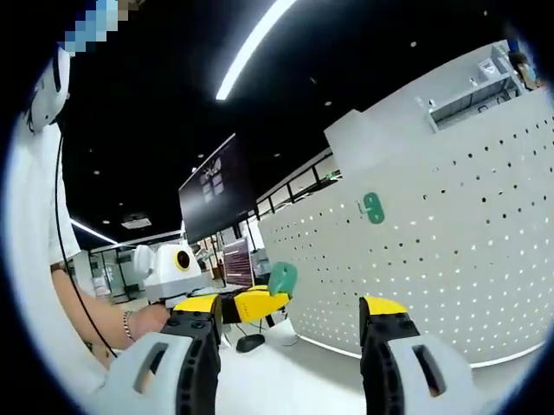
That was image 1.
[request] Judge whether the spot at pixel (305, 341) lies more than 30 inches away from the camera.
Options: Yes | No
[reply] No
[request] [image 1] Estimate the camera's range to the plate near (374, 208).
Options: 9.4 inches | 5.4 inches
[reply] 9.4 inches
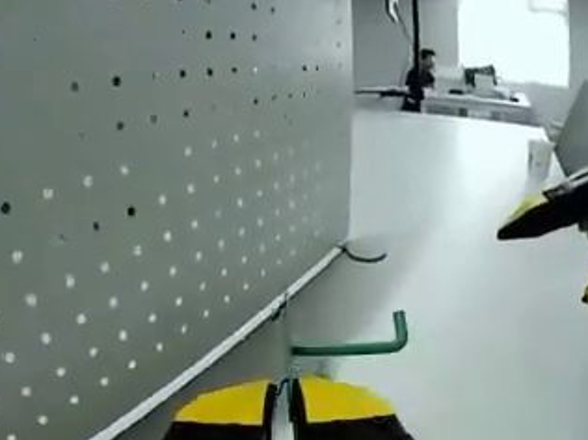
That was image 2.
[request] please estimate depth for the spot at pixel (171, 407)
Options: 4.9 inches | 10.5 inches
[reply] 10.5 inches
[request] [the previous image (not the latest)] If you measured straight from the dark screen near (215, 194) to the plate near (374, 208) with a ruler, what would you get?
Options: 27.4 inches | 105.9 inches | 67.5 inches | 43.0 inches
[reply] 27.4 inches
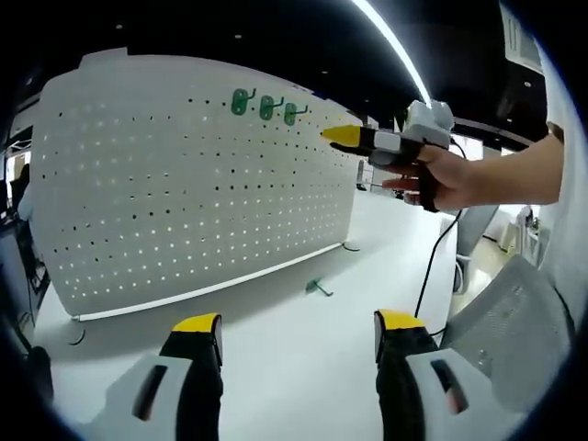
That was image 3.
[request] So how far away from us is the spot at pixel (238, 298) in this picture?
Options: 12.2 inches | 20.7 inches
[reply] 12.2 inches
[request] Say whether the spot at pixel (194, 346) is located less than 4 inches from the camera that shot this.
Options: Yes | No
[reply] Yes
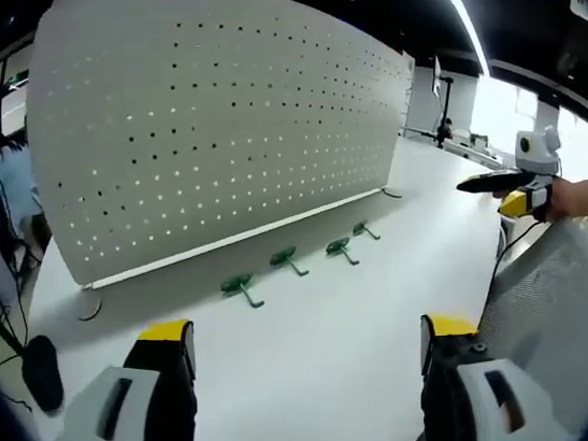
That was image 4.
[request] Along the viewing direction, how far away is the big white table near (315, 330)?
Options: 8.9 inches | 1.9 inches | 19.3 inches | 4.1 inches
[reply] 8.9 inches
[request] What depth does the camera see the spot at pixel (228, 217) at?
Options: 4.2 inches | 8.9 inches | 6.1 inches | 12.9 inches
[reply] 12.9 inches
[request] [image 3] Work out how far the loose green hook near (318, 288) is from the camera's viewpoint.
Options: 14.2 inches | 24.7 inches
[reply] 14.2 inches
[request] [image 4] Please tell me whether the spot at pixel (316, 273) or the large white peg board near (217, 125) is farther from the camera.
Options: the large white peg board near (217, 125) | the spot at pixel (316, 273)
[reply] the spot at pixel (316, 273)
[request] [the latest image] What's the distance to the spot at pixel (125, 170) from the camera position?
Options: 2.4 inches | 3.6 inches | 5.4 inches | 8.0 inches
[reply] 8.0 inches
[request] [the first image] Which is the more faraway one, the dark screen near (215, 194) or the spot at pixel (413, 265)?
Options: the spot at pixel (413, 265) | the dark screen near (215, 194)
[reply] the dark screen near (215, 194)
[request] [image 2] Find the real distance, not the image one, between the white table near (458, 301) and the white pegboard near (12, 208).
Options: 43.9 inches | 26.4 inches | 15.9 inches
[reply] 15.9 inches
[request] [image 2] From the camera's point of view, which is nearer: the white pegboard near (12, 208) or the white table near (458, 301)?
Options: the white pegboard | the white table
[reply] the white pegboard
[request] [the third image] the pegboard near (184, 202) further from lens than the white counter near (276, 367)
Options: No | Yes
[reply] Yes
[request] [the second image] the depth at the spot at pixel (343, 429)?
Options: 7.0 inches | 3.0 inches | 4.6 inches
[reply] 3.0 inches
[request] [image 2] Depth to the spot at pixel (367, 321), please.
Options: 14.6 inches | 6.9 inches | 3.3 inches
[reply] 14.6 inches
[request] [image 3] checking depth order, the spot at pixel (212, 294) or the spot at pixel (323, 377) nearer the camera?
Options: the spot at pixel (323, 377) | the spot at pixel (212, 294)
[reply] the spot at pixel (323, 377)
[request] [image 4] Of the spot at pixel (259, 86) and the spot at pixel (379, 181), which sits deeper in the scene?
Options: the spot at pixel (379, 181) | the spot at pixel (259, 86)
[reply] the spot at pixel (379, 181)
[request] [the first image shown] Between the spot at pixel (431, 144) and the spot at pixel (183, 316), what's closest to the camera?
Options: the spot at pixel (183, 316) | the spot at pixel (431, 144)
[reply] the spot at pixel (183, 316)
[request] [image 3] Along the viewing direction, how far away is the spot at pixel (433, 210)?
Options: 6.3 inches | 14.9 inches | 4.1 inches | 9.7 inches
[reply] 9.7 inches
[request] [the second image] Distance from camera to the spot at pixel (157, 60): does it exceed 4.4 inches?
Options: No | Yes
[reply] Yes
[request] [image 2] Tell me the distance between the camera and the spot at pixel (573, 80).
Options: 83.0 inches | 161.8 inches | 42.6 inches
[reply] 161.8 inches
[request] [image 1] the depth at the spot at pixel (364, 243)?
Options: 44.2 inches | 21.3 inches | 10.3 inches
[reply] 10.3 inches
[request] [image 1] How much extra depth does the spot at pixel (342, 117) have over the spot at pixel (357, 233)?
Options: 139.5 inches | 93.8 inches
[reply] 93.8 inches
